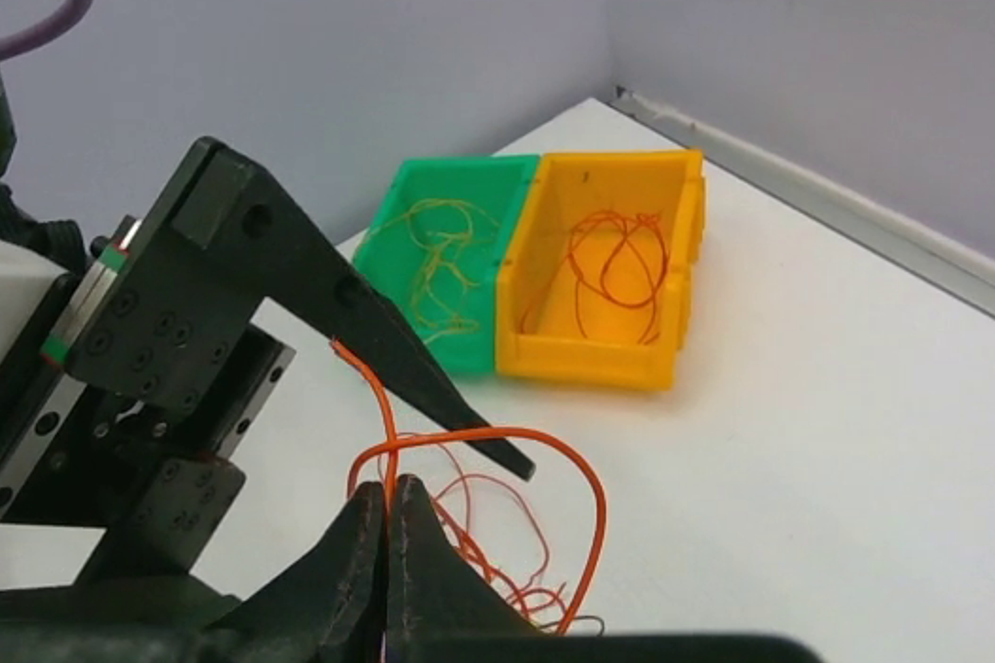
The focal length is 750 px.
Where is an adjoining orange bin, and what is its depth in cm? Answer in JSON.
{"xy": [593, 299], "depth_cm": 56.9}
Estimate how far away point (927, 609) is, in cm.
38.0
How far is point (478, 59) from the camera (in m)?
0.693
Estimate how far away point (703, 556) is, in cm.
42.9
